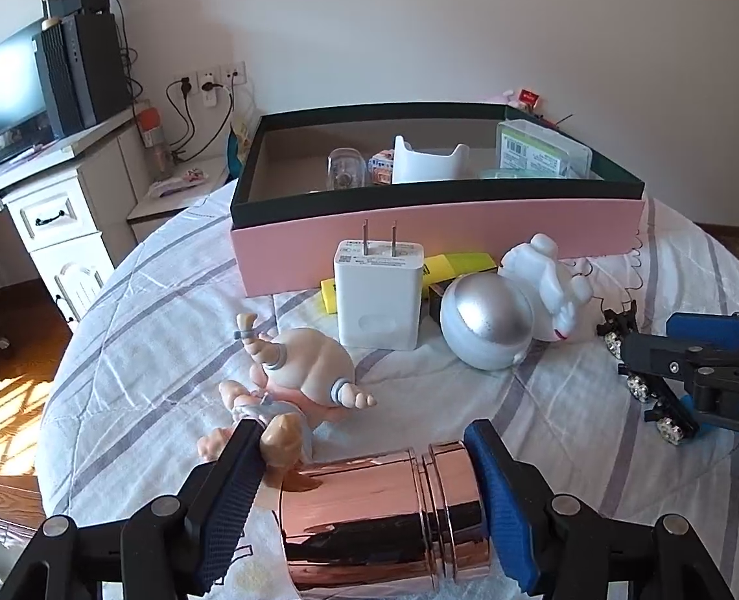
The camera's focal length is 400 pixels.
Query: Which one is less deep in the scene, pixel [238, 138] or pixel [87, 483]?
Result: Pixel [87, 483] is the nearer one.
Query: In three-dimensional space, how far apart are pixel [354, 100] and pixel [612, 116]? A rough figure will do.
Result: I'd say 1126 mm.
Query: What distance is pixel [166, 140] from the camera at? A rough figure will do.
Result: I'd say 1227 mm.
